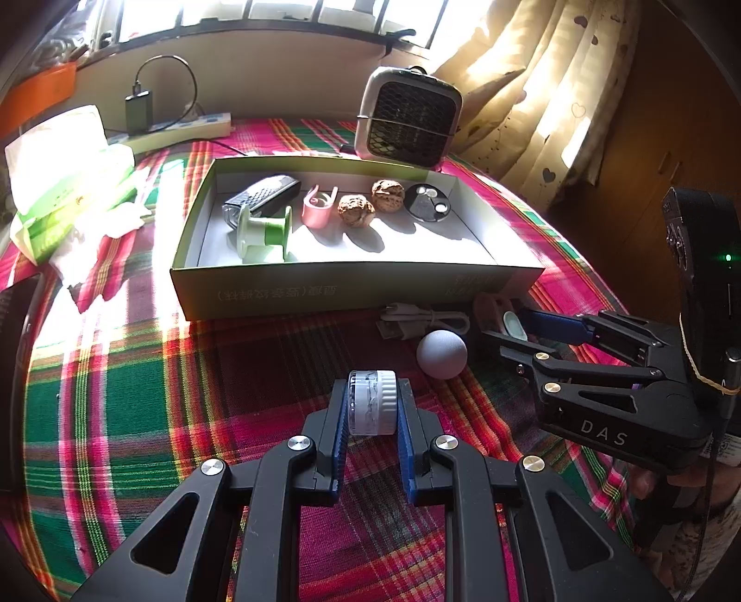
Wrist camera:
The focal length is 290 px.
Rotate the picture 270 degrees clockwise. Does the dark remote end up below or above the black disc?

Below

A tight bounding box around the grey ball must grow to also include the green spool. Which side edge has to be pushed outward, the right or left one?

Left

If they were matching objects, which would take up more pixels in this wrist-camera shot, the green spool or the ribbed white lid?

The ribbed white lid

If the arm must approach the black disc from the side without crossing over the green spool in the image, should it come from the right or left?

Right

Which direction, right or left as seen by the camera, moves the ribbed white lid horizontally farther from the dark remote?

Right

